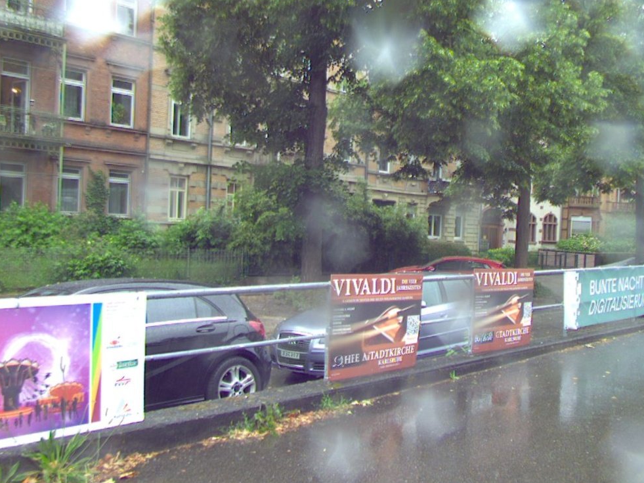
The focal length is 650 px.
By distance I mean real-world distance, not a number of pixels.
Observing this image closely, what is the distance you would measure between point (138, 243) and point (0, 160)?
19.3ft

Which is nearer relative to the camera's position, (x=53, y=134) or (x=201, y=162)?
(x=53, y=134)

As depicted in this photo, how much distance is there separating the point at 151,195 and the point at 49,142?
523 cm

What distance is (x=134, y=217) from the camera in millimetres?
23675

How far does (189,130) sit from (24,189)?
7.51 metres

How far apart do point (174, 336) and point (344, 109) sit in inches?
775

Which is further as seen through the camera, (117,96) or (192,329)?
(117,96)

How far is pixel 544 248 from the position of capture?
44.6 m

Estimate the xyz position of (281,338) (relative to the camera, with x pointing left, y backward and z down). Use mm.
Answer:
(546, -8852, 1263)

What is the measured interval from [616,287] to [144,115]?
73.1ft

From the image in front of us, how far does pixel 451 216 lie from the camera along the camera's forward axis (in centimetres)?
4237

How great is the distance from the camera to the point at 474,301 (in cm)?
649

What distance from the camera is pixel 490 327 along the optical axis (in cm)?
680

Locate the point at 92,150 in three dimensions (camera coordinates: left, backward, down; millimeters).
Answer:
(9122, -25754, -3486)

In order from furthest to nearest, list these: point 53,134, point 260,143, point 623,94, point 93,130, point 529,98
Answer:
point 93,130
point 53,134
point 623,94
point 260,143
point 529,98

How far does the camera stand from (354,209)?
2578 cm

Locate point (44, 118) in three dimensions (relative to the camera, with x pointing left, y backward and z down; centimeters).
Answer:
(1044, -2431, -445)

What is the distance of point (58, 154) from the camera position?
2352 cm

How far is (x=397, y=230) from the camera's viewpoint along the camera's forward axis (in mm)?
27142

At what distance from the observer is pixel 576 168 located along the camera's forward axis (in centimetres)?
3241

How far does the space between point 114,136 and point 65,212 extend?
11.7 feet

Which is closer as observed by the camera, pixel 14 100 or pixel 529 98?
pixel 529 98

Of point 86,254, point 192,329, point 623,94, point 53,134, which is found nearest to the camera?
point 192,329
